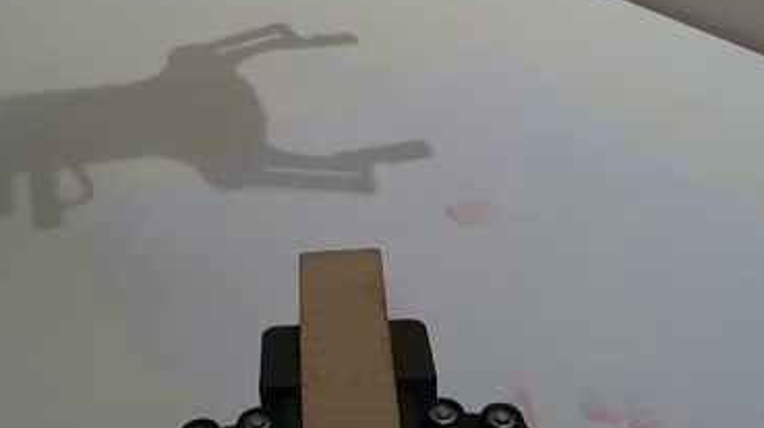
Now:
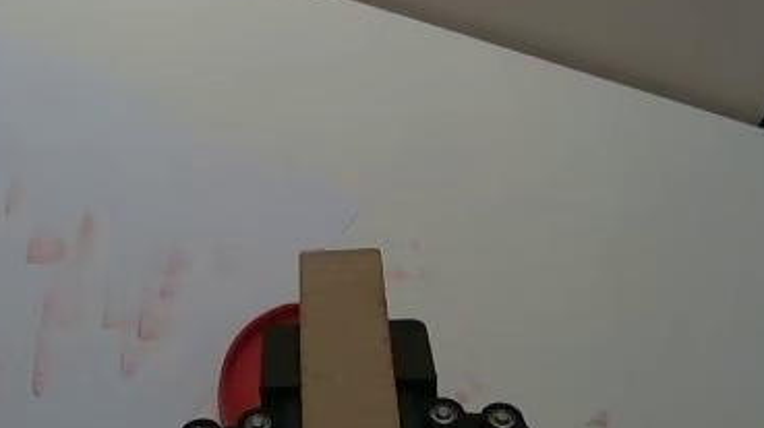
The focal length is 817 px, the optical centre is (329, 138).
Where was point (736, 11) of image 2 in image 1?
out of view
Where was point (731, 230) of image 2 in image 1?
out of view
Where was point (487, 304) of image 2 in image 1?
out of view
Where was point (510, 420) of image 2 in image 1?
on the gripper
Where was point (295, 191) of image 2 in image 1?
out of view
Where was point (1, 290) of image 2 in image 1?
out of view
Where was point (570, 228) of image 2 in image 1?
out of view
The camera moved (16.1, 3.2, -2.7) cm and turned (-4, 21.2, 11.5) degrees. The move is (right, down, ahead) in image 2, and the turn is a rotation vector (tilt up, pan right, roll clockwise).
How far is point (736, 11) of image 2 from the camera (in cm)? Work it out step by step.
Same point in image 1: out of view, so can't triangulate
Depth ≈ 40.6 cm
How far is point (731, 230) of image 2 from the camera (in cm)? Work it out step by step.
Same point in image 1: out of view, so can't triangulate
Depth ≈ 33.4 cm
